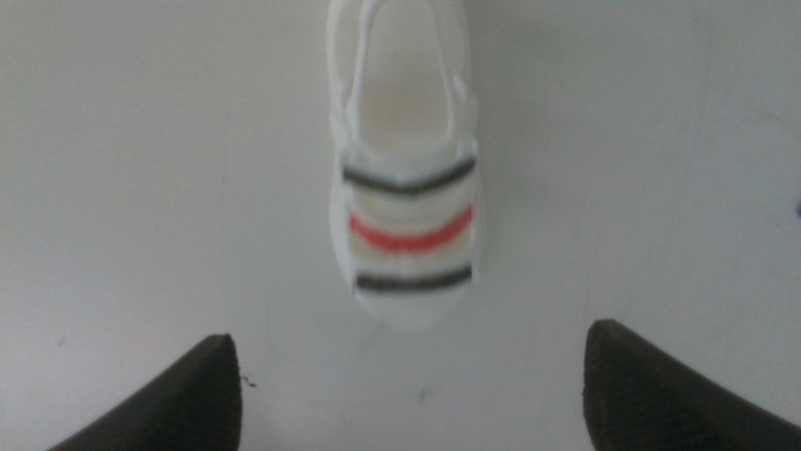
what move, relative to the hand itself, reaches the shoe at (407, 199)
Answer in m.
left by 0.002, up by 0.016, forward by 0.068
